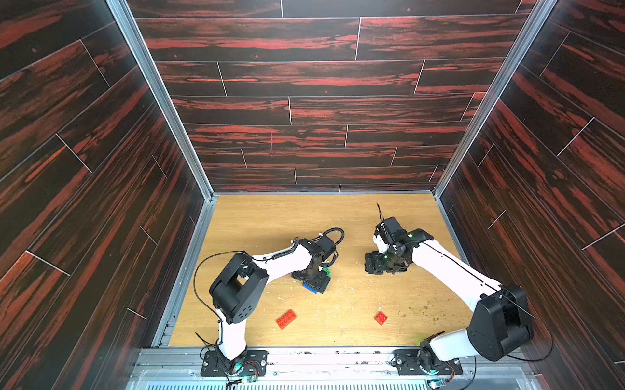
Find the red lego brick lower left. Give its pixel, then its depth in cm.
(287, 318), 82.9 cm
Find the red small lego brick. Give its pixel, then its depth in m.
(381, 318), 0.826 m
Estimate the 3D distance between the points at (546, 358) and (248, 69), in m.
1.27
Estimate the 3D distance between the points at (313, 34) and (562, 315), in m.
1.05
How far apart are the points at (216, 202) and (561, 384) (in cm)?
138.5
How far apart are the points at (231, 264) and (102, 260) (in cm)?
40.0
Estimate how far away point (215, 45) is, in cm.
75.0
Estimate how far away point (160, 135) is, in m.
0.89
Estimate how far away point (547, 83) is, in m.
0.68
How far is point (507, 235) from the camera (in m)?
0.81
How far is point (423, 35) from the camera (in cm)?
72.7
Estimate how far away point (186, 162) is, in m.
1.07
